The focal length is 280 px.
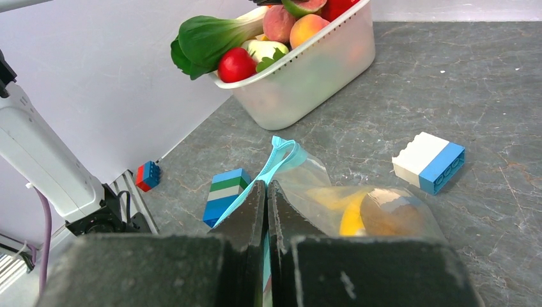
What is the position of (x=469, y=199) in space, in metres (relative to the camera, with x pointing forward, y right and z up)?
(0.328, 0.240, -0.054)

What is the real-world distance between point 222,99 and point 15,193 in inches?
21.27

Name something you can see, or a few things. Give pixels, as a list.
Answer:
- clear zip-top bag [307,176]

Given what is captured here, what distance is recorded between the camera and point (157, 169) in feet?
2.220

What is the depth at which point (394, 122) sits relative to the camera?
1.490 ft

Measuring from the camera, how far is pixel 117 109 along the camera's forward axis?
2.280ft

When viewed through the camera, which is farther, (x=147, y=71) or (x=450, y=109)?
(x=147, y=71)

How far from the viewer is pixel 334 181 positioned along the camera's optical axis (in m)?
0.432

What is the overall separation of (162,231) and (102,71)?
406mm

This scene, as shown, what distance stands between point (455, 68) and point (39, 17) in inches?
31.41

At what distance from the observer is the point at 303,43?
451 millimetres

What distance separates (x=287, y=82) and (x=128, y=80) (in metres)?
0.436

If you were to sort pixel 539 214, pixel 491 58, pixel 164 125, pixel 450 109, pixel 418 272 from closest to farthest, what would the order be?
1. pixel 418 272
2. pixel 539 214
3. pixel 450 109
4. pixel 491 58
5. pixel 164 125

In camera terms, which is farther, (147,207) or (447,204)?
(147,207)

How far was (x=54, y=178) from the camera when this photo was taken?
381 mm

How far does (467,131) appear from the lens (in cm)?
38.6

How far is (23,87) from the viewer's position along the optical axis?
0.577 m

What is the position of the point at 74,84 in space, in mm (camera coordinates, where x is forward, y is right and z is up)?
(625, -445, 159)
